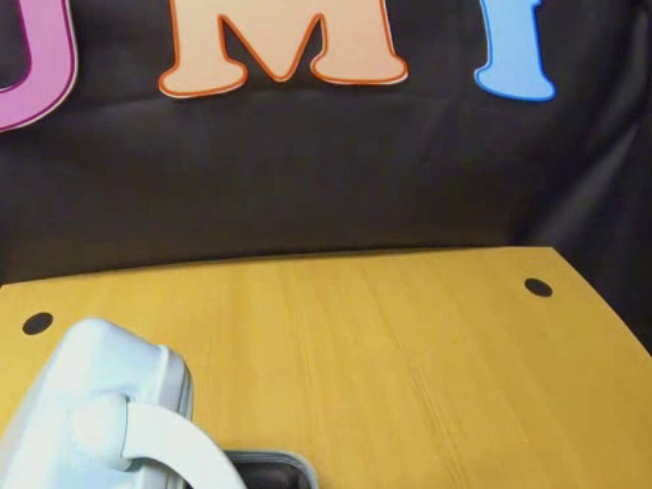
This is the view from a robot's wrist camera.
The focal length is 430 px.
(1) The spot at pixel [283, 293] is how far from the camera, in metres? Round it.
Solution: 0.62 metres.
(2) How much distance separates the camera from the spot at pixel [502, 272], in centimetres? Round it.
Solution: 73 centimetres.
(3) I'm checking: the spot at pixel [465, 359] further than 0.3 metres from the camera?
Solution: Yes.
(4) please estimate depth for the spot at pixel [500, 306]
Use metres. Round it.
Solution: 0.63 metres.
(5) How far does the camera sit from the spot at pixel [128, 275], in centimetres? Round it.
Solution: 65 centimetres.
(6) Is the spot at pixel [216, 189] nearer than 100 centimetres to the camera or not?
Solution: Yes.
